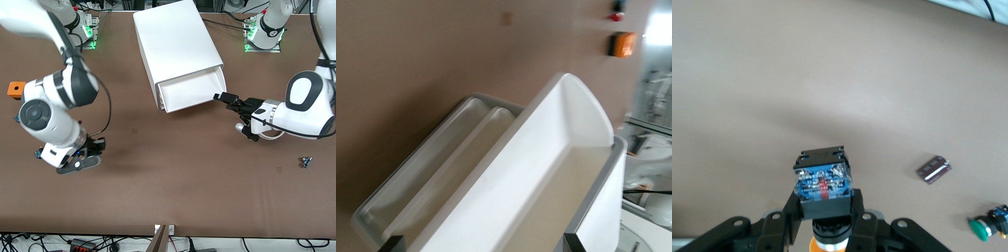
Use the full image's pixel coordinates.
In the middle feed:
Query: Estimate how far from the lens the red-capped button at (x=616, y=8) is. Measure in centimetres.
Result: approximately 83.5 centimetres
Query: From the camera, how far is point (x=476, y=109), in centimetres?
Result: approximately 47.3 centimetres
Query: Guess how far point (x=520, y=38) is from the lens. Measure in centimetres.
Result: approximately 56.1 centimetres
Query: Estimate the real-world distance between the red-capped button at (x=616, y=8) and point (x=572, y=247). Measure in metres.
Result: approximately 0.881 metres
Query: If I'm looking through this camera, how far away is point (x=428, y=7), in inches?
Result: approximately 15.2 inches
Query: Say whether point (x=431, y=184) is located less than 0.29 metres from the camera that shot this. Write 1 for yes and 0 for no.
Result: 0
